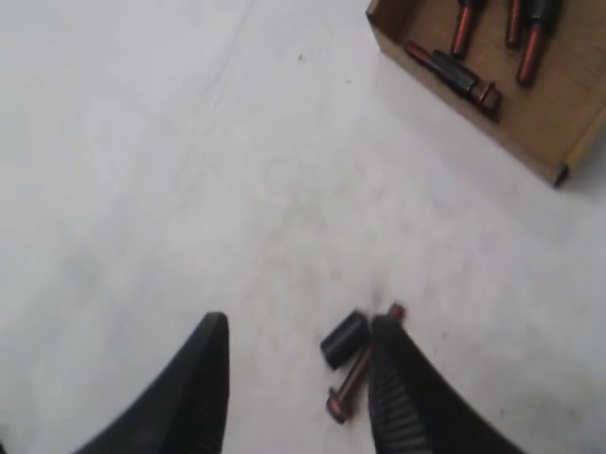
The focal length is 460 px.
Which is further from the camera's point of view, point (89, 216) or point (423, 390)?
point (89, 216)

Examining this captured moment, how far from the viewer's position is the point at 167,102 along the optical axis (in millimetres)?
398

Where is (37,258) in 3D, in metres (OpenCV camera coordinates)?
(-0.255, 0.050, 0.429)

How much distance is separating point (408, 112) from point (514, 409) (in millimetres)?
192

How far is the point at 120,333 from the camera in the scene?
0.380m

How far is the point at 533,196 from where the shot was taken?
0.918 feet

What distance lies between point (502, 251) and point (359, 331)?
0.327ft

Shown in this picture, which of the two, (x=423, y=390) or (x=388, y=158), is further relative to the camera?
(x=388, y=158)

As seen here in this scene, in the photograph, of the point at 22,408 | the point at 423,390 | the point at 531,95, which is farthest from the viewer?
the point at 22,408

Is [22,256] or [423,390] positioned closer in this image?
[423,390]

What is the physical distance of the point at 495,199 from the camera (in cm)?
28.9

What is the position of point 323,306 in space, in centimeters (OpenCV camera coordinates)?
(0.5, 7.0, 31.8)

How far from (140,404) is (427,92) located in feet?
0.913

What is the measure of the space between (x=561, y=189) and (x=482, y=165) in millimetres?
46

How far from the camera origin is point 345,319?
0.988 feet

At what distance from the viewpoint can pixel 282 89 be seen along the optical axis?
1.173ft

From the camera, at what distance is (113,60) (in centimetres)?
43.0

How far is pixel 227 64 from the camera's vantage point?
1.248ft

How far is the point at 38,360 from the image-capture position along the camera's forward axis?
40.9cm

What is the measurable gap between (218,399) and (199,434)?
0.050 feet

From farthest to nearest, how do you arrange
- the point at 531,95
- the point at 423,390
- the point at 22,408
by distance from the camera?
the point at 22,408 → the point at 531,95 → the point at 423,390

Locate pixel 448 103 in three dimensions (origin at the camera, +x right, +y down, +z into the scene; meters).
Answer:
(0.085, -0.065, 0.302)

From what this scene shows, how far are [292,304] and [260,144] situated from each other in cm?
12.3
